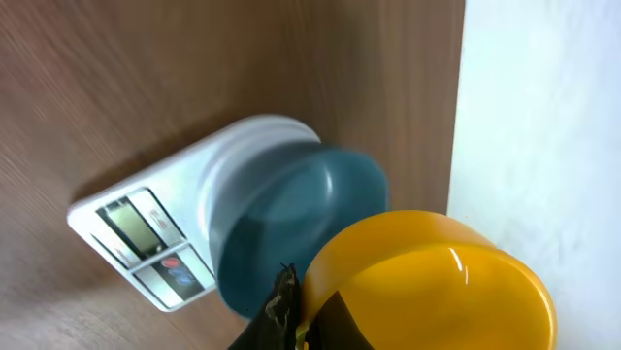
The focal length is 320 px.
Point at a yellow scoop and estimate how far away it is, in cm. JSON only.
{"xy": [439, 293], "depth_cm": 10.0}
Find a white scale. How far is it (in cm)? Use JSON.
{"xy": [143, 222], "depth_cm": 26.0}
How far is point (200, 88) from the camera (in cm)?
26.0
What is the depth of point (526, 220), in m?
0.496
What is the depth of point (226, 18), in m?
0.248
